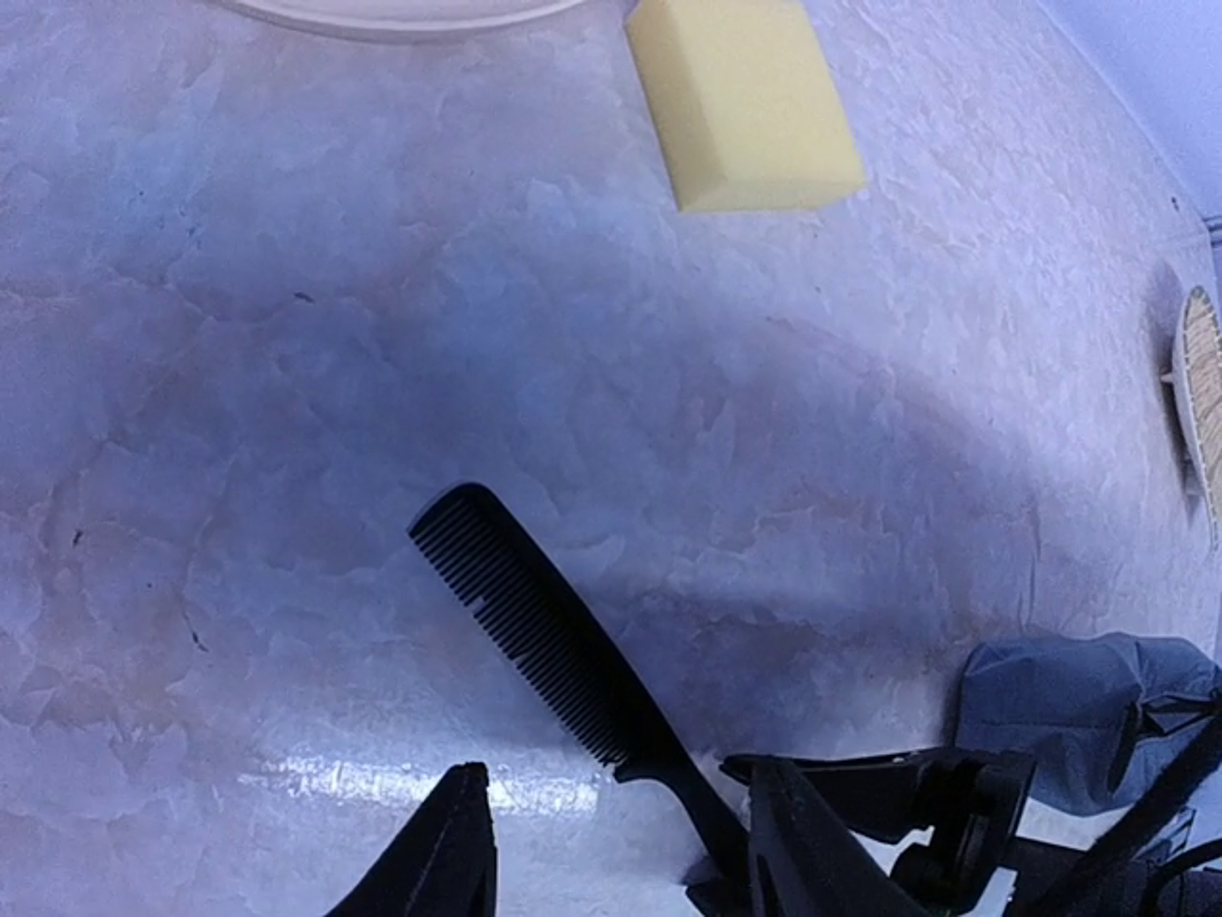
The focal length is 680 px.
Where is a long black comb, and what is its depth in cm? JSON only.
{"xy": [468, 535], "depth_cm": 18.9}
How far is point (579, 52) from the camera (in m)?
0.212
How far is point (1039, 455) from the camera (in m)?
0.318
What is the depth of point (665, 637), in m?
0.214
